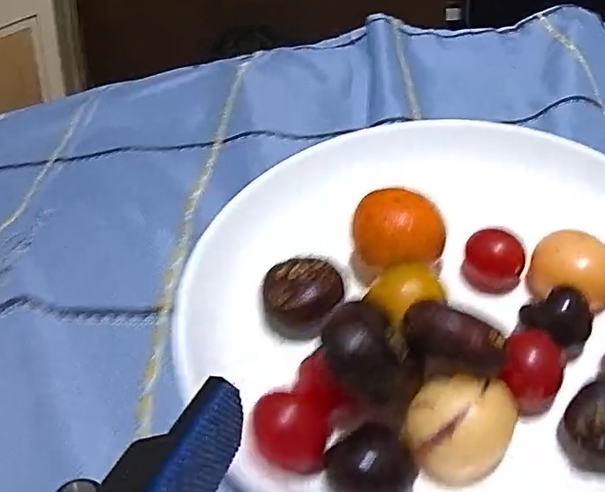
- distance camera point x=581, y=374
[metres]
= 0.210
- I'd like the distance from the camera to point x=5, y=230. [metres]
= 0.366
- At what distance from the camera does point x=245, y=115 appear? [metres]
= 0.424
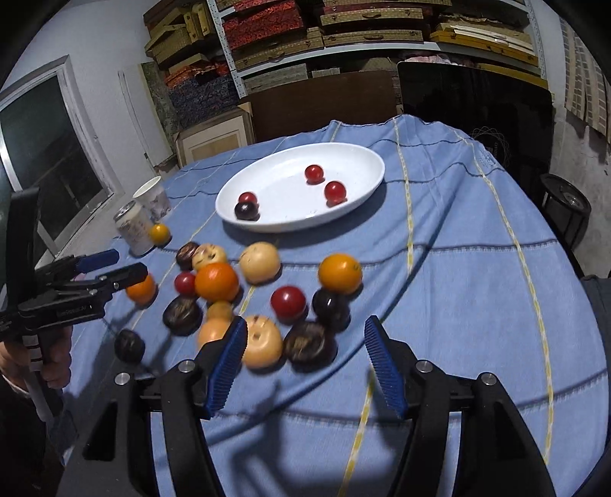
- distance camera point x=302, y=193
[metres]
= 0.341
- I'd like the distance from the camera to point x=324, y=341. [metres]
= 0.159
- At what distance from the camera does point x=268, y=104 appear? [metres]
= 1.141
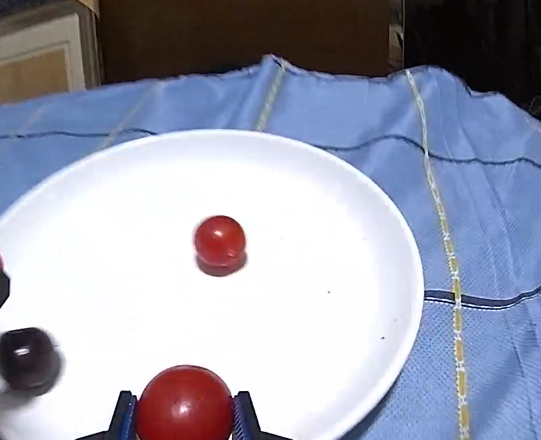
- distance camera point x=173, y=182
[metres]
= 0.295
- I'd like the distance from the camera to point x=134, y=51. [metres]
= 1.150
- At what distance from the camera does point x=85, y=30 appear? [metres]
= 1.077
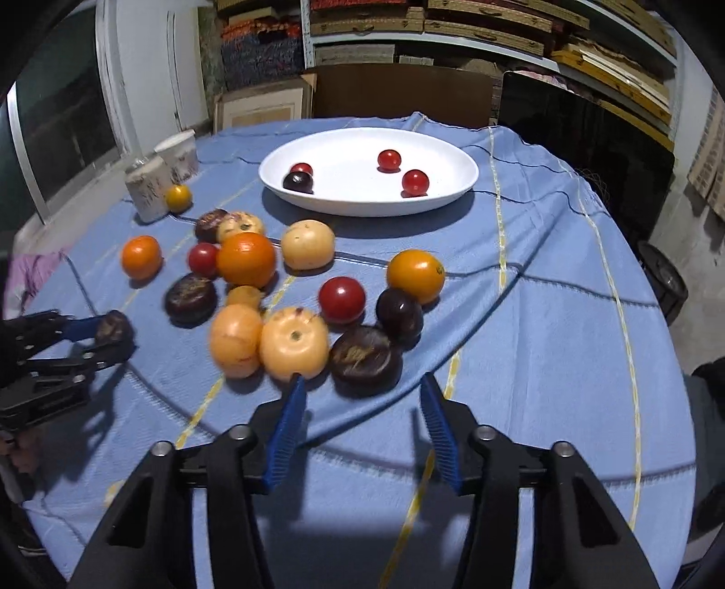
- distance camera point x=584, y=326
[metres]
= 0.171
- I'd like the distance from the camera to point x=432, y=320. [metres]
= 0.178
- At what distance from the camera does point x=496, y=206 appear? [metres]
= 0.281
